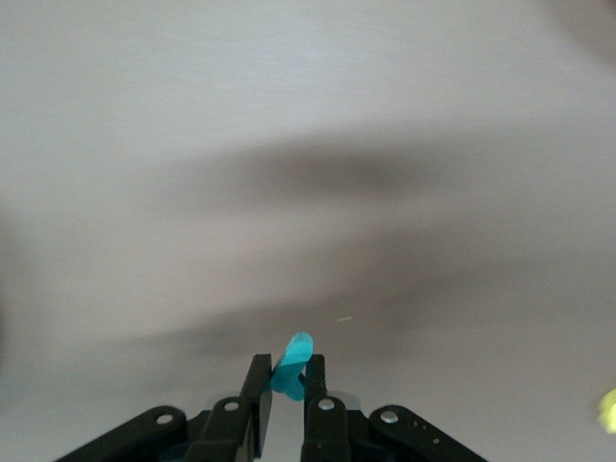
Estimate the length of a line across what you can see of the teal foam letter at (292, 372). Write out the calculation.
True size: about 2.5 cm
Endpoints: (284, 393), (307, 334)
Size in the image = sqrt((307 - 284)^2 + (393 - 334)^2) = 63 px
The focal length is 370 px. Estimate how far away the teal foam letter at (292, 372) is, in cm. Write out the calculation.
Depth = focal length * true size / size in the image = 370 * 2.5 / 63 = 14.7 cm
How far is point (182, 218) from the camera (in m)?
0.190
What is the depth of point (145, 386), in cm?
22.1
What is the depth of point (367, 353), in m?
0.212
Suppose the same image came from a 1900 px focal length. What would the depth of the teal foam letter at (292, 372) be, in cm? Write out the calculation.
Depth = focal length * true size / size in the image = 1900 * 2.5 / 63 = 75.4 cm
